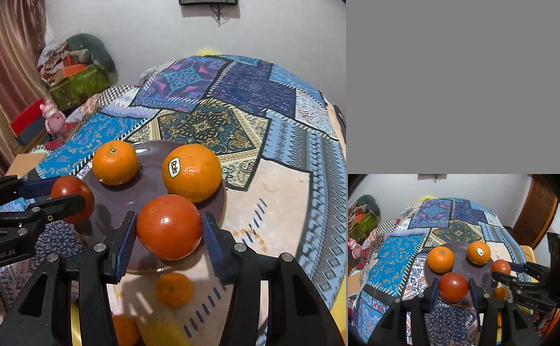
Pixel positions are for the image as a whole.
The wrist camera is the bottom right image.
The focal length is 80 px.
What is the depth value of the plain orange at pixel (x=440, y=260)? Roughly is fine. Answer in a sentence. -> The camera is 7 inches from the plain orange at pixel (x=440, y=260).
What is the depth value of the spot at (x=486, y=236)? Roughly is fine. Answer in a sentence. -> It's about 14 inches away.
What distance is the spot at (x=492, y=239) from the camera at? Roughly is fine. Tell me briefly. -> Around 13 inches.
